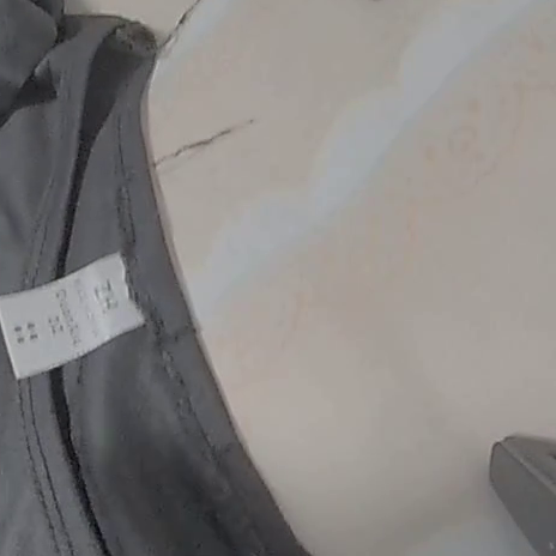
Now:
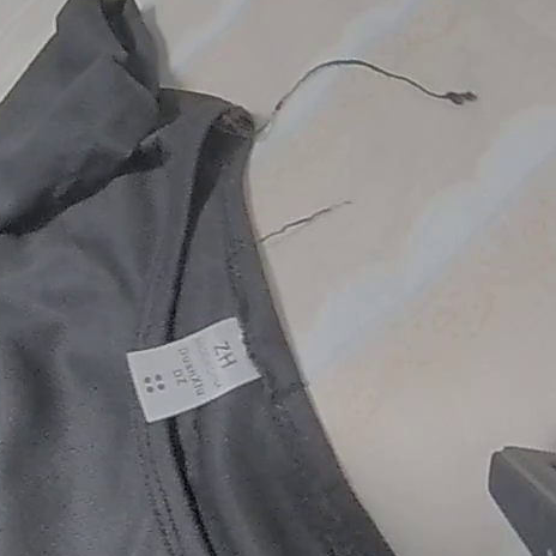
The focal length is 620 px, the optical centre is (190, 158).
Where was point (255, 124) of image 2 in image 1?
[156, 40]
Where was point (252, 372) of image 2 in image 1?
[135, 316]
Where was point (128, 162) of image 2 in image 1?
[24, 92]
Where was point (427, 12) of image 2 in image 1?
out of view
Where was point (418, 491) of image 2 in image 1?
[323, 458]
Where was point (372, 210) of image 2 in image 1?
[275, 124]
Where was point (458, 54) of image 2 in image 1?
out of view
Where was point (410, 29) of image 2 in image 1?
out of view
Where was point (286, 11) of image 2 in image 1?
out of view
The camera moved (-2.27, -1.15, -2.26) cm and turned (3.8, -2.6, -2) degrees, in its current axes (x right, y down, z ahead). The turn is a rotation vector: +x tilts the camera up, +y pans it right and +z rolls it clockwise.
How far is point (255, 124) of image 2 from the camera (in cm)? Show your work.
Match in image 1: (156, 40)
Lens distortion: small
With the camera's turn undone = (156, 40) rotated by (-3.8, 2.6, 2) degrees = (188, 82)
Disparity in x = 188 - 255 = -67 px
Pixels from centre = 188 - 190 = -2 px
Depth = (focal length * move right - pixels from centre * move ahead) / disparity = (620 * (-2.27) - (-2) * (-2.26)) / (-67) = (-1407.4 - 4.52) / (-67) = -1411.92 / (-67) = 21.1 cm
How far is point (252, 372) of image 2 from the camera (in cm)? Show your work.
Match in image 1: (135, 316)
Lens distortion: too large to triangulate
Depth: about 15.4 cm
